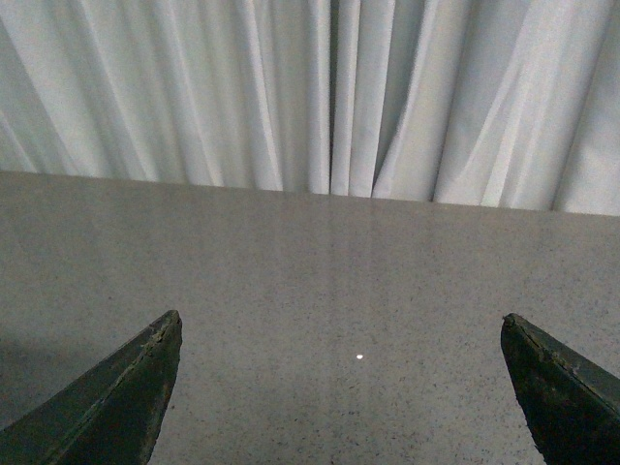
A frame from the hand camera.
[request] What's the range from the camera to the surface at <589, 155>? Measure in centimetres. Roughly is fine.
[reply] 55cm.
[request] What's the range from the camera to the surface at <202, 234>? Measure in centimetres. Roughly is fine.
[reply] 58cm.
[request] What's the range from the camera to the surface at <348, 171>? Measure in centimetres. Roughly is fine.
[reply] 66cm.
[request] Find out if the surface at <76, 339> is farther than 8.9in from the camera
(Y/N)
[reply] Y.
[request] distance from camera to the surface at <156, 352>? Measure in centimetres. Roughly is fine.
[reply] 8cm.
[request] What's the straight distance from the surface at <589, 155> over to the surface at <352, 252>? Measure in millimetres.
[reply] 368mm.
